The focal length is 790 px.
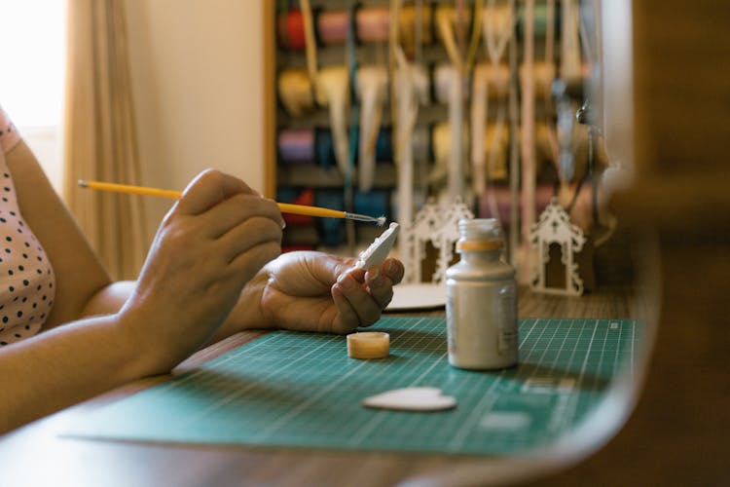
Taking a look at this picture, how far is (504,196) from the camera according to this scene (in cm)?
241

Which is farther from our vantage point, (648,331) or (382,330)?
(382,330)

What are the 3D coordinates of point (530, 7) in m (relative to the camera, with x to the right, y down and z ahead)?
(0.50, -0.71, 2.36)

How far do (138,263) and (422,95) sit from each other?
1.17 metres

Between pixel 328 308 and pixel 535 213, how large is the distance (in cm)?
140

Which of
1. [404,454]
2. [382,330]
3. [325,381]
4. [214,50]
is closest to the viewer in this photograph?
[404,454]

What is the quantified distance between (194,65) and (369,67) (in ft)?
2.47

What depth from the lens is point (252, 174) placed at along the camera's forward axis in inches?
112

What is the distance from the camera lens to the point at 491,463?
0.49 m

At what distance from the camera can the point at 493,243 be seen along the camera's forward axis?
0.75 meters

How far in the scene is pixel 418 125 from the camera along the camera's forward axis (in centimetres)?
258

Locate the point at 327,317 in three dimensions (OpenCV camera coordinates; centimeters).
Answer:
(-5, 10, 106)

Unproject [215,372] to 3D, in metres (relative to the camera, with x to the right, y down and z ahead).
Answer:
(-0.15, 0.13, 0.81)

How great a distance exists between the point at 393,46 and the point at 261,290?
1.53 m

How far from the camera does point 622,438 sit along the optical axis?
0.36m

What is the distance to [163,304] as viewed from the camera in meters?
0.79

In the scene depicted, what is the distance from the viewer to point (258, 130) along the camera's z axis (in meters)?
2.85

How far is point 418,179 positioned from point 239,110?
752 mm

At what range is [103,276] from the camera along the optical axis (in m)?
1.31

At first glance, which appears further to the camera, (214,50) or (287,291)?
(214,50)

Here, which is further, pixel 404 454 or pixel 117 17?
pixel 117 17

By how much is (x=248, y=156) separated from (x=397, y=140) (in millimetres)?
622

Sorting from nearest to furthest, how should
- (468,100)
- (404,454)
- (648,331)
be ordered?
(648,331), (404,454), (468,100)
